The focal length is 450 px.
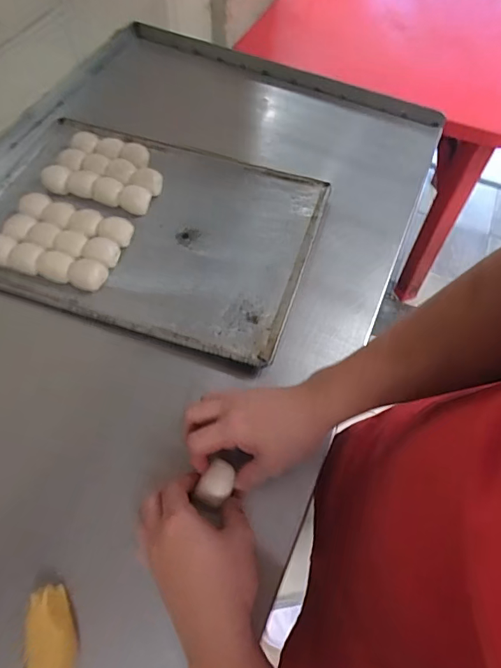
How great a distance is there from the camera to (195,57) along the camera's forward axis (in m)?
0.876

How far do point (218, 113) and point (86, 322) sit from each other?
51.8cm

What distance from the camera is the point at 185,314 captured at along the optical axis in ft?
1.824

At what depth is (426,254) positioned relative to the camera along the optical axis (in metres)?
1.513

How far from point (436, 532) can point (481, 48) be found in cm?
154.0

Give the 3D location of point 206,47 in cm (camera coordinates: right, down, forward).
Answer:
(-8.5, -55.7, 87.1)

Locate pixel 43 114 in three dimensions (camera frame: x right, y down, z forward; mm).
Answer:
(-352, -374, 763)

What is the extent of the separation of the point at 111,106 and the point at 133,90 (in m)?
0.057

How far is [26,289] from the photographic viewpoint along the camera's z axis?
567 millimetres

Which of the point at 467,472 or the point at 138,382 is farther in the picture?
the point at 138,382

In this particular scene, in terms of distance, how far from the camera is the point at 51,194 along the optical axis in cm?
65.8

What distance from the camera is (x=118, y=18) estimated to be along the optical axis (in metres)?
0.841

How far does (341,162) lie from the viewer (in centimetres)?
74.0

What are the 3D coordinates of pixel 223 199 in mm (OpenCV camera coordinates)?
(-41, -202, 673)

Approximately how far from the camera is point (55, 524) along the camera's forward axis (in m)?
0.490

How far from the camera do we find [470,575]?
215 millimetres

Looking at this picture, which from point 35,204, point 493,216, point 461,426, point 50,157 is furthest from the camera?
point 493,216

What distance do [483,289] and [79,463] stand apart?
46.2 centimetres

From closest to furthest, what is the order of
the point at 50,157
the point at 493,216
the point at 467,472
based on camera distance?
the point at 467,472, the point at 50,157, the point at 493,216

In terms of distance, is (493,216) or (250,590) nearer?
(250,590)

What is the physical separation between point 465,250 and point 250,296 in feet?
4.651

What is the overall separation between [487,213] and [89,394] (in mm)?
2053

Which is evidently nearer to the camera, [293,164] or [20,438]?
[20,438]
